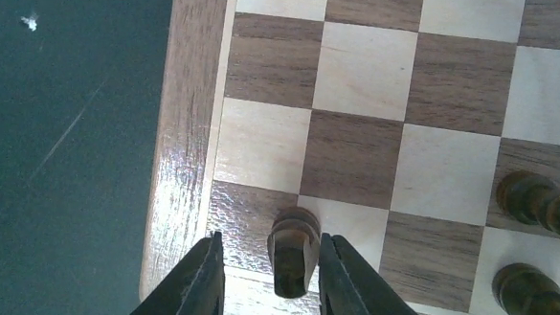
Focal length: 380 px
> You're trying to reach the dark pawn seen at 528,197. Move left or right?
right
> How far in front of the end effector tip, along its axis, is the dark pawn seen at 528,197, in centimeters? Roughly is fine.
about 2 cm
